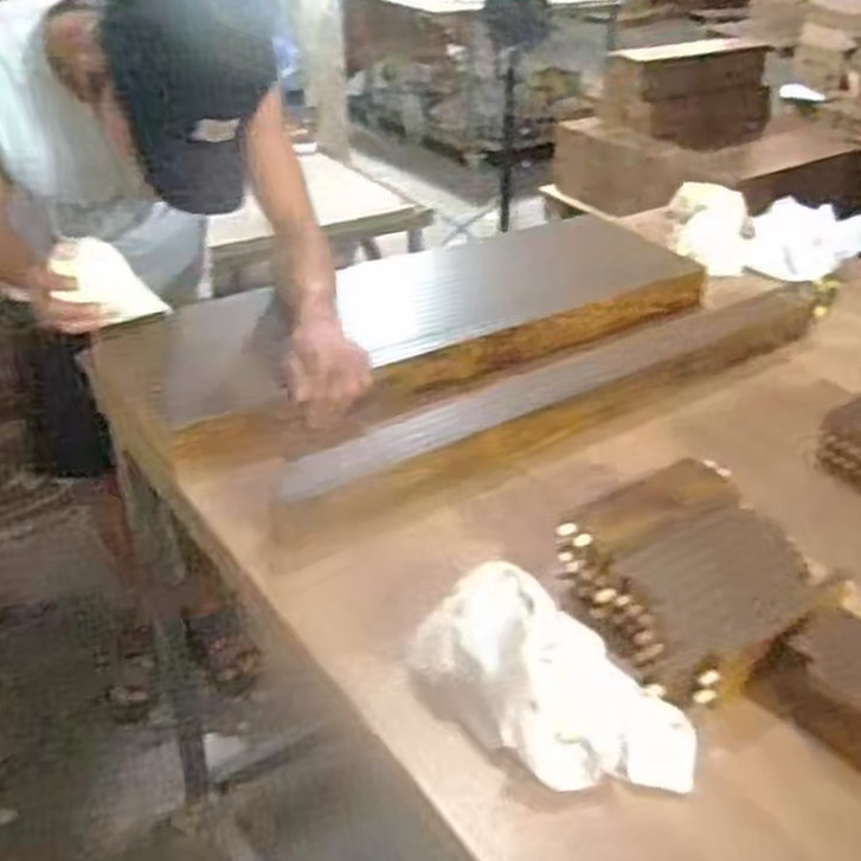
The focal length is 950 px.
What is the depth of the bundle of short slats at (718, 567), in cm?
89.4
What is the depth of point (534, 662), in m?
0.74
